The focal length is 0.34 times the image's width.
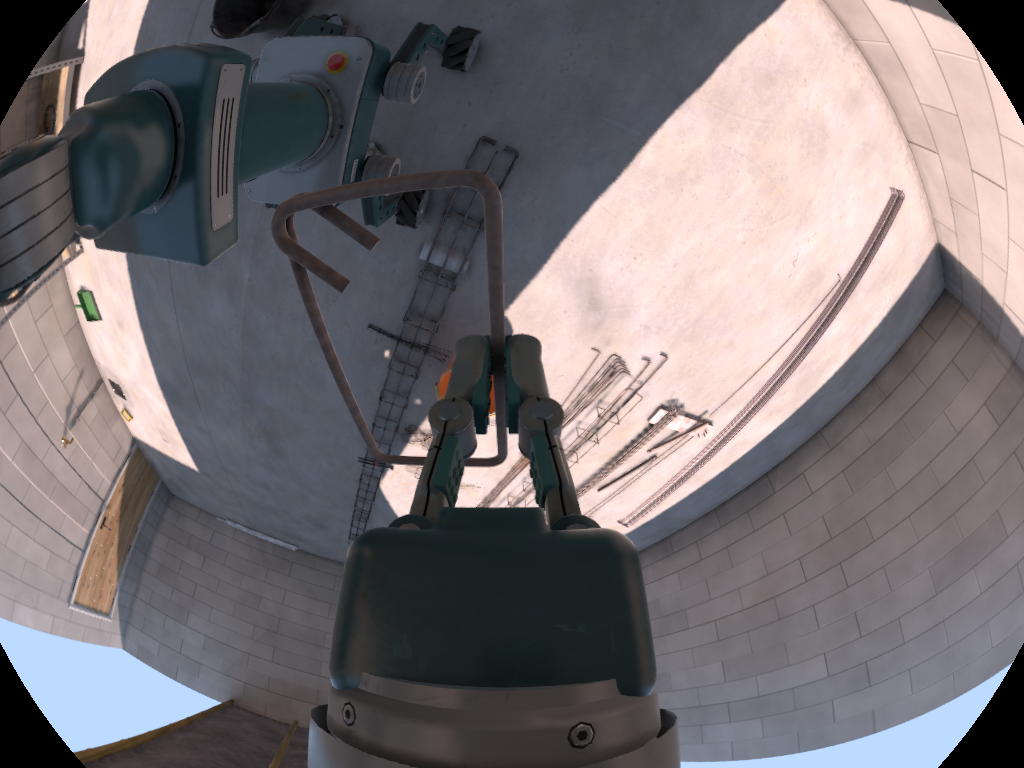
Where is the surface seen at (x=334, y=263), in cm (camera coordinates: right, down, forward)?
(-66.4, -45.1, 112.3)

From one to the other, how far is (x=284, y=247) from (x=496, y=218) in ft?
0.219

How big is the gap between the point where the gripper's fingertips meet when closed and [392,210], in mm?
963

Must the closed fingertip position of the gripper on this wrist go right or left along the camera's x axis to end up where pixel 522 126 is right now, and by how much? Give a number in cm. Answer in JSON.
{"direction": "right", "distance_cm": 3.6}

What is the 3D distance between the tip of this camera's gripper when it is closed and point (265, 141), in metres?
0.508

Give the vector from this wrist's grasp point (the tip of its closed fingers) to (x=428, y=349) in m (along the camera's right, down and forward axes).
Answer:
(-0.320, -0.129, 1.192)

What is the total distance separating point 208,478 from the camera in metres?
2.408

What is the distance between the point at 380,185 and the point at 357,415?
10.4 centimetres

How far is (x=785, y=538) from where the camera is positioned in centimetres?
188.9

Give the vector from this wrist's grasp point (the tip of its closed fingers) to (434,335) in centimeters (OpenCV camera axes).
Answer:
(-30.9, -19.2, 124.8)

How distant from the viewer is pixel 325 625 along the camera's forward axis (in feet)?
10.119

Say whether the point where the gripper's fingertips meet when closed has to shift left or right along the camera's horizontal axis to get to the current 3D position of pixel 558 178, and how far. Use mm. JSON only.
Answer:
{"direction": "right", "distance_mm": 151}

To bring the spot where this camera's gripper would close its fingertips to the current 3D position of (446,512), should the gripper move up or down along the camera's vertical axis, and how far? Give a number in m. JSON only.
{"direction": "down", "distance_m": 0.030}

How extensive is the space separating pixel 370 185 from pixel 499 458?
0.438ft

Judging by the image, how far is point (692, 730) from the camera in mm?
1600

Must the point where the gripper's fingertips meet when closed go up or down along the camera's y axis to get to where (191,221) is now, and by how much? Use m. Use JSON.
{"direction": "up", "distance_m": 0.174}

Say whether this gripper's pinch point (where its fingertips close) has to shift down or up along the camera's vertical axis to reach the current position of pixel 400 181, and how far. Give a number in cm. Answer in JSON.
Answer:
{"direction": "up", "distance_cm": 4.9}

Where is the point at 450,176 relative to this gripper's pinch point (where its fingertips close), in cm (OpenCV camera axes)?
(-1.1, -4.9, -4.2)

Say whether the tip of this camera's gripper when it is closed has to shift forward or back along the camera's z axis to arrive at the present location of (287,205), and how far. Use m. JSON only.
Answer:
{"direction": "back", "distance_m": 0.043}

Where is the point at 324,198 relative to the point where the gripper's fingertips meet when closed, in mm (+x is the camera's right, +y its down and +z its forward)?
(-48, -47, -43)
